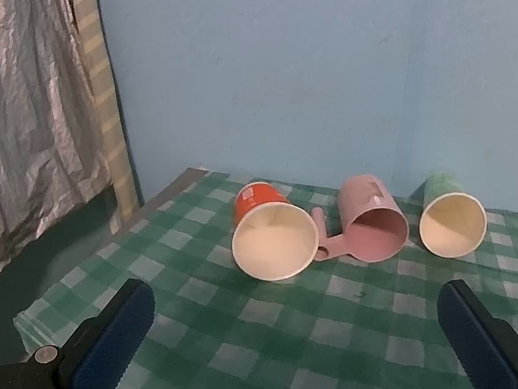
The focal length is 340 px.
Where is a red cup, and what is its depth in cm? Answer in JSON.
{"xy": [273, 229], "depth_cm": 38.1}
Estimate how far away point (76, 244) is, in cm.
60.4
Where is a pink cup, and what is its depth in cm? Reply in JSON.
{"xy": [370, 223], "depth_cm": 42.1}
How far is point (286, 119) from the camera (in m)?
0.527
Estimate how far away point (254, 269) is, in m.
0.353
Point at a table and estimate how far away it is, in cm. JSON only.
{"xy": [296, 363], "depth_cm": 26.3}
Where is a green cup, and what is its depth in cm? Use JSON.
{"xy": [448, 217], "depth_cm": 43.7}
